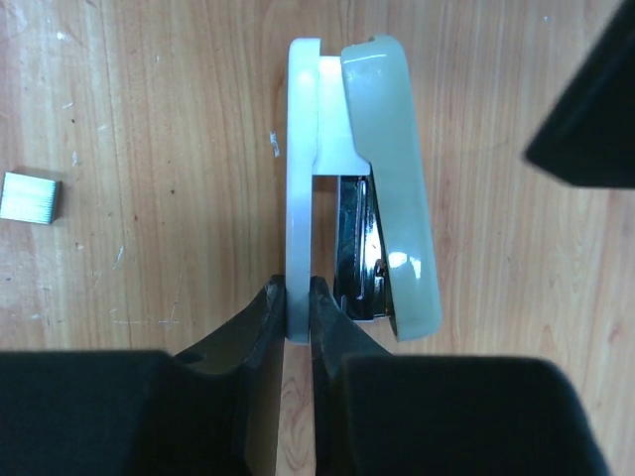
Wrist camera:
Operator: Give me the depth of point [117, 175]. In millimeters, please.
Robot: 125mm.
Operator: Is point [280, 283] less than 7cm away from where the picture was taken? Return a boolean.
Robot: False
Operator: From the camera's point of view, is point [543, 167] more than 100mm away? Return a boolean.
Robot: False
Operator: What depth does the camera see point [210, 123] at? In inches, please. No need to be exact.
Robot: 5in.
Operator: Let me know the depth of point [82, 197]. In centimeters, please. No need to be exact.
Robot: 12cm.
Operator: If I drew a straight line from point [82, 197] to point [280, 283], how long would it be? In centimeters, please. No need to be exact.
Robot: 7cm.
